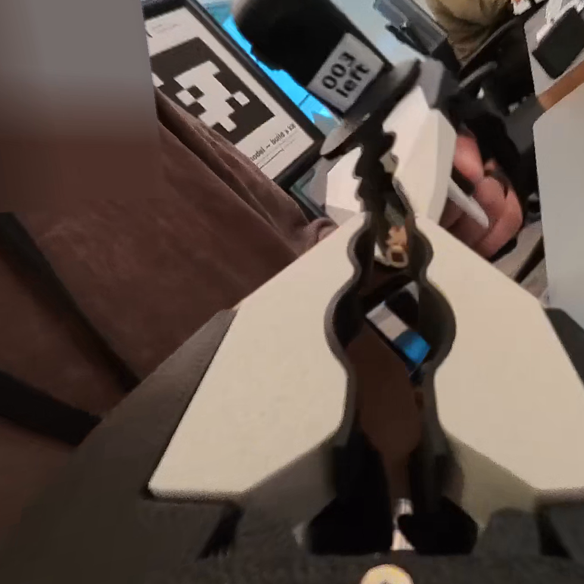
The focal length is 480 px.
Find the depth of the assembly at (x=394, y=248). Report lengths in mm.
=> That's 143 mm.
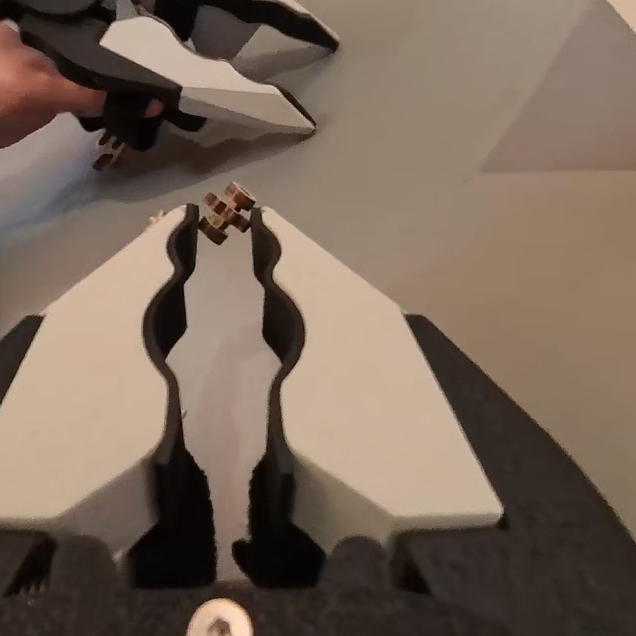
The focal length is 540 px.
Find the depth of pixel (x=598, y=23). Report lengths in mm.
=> That's 215 mm.
